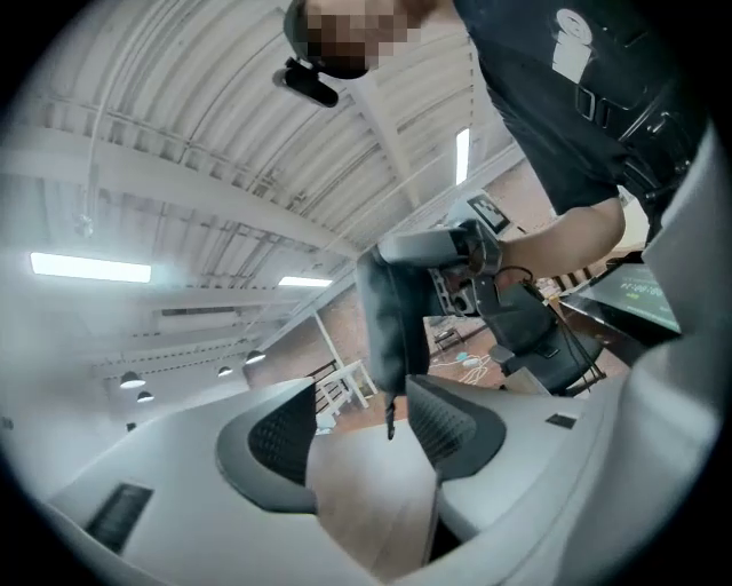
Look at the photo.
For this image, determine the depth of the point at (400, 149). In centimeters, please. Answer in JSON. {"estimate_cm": 173.3}
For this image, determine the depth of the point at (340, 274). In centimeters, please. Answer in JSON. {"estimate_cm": 407.7}
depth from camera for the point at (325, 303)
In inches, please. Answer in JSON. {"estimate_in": 180.5}
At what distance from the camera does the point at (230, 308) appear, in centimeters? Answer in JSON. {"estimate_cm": 296.7}
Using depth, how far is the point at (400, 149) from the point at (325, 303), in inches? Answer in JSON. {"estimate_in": 151.0}
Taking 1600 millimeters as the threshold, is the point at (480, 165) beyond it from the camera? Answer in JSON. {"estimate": true}
